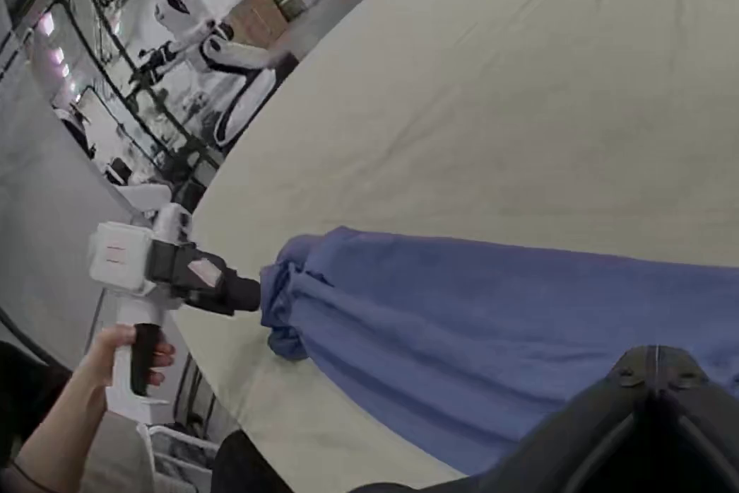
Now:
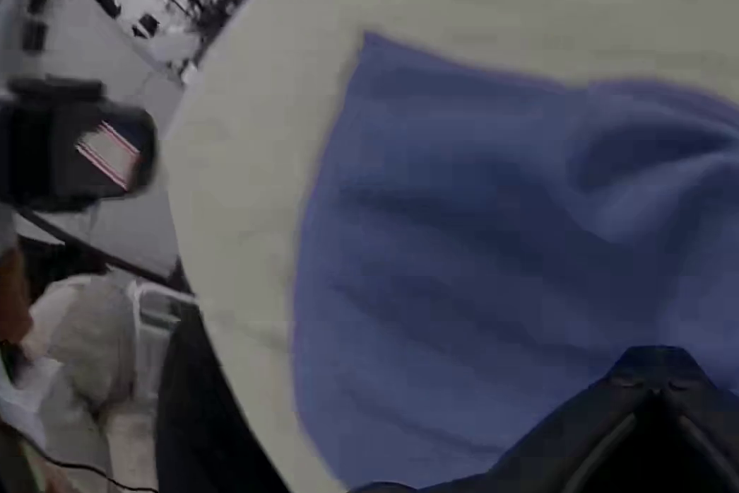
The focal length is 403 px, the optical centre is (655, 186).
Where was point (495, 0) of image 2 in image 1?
[460, 189]
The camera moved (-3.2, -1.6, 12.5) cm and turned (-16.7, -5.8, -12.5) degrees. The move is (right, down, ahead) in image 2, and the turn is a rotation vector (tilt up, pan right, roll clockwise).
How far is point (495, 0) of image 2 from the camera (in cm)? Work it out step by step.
In image 1: (460, 189)
Lens distortion: too large to triangulate
Depth by eye ≈ 24.0 cm
